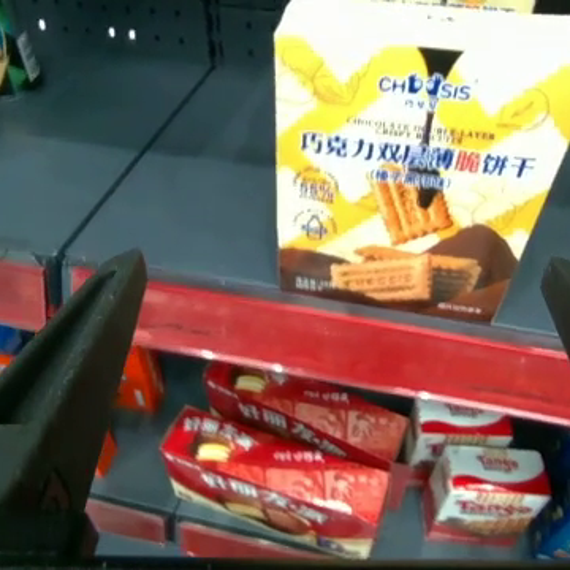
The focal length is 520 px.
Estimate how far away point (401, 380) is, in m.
0.27
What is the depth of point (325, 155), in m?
0.21
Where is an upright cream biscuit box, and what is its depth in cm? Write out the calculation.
Location: (431, 151)
Endpoints: (276, 141), (557, 171)
Apparent span = √((557 - 276)² + (171 - 141)²) = 283 px
True span ≈ 11.0 cm
Distance = focal length × true span / apparent span = 520 × 11.0 / 283 = 20.2 cm
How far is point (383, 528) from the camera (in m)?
0.58
